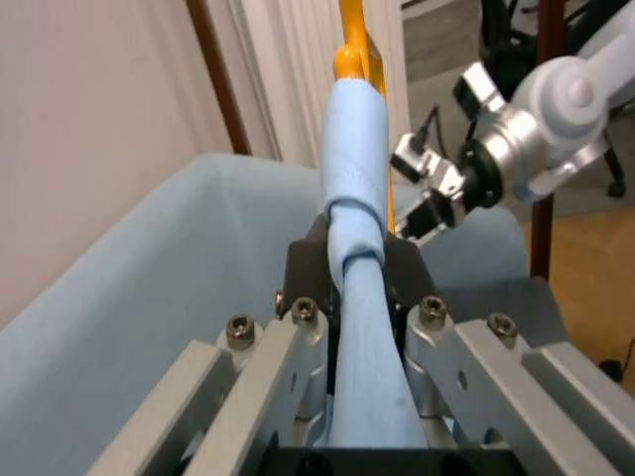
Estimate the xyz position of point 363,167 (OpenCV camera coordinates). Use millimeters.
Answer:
(19, -22, 128)

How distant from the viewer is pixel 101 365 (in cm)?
45.8

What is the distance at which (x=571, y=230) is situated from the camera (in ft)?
4.315

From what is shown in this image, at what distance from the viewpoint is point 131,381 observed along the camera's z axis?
0.492 metres

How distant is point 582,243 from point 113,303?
1.568 m

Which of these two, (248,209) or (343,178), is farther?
(248,209)

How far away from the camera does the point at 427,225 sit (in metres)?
0.366

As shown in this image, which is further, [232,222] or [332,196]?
[232,222]

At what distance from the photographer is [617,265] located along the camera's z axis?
113.0 centimetres

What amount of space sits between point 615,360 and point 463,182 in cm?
94.1

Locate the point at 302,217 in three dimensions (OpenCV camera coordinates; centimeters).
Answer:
(-2.8, -3.8, 71.2)

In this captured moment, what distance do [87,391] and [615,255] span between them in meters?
1.594

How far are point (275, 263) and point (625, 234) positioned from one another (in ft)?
4.466

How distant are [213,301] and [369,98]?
2.003ft

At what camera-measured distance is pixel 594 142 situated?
1.194 feet

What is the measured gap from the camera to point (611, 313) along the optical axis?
1.015m

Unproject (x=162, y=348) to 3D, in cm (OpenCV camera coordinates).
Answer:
(-26.5, 14.0, 55.3)

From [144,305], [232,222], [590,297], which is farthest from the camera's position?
[590,297]

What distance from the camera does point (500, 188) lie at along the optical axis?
1.204 feet

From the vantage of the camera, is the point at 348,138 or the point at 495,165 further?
the point at 495,165

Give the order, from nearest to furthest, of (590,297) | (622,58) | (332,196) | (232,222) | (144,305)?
(332,196), (622,58), (144,305), (232,222), (590,297)

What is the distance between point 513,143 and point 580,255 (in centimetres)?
116.4

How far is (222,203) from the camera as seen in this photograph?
0.749 m
